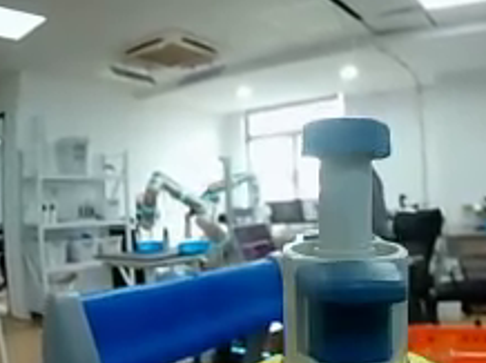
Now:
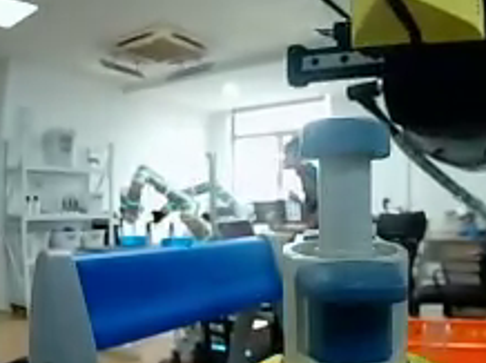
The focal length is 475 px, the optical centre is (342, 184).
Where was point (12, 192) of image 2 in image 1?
[28, 202]
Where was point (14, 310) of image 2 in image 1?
[34, 318]
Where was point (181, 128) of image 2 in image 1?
[196, 131]
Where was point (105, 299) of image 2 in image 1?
[114, 327]
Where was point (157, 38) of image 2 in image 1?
[167, 44]
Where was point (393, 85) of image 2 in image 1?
moved
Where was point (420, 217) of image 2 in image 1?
[435, 214]
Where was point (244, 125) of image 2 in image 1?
[258, 126]
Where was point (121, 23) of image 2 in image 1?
[130, 30]
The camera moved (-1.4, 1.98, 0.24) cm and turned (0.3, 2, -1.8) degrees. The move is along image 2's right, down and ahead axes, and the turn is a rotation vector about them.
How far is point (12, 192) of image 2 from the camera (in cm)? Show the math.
In image 1: (28, 202)
Lens distortion: too large to triangulate
Depth by eye: about 388.9 cm
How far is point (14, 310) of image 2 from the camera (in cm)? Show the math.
In image 1: (34, 318)
Lens distortion: too large to triangulate
Depth by eye: about 375.3 cm
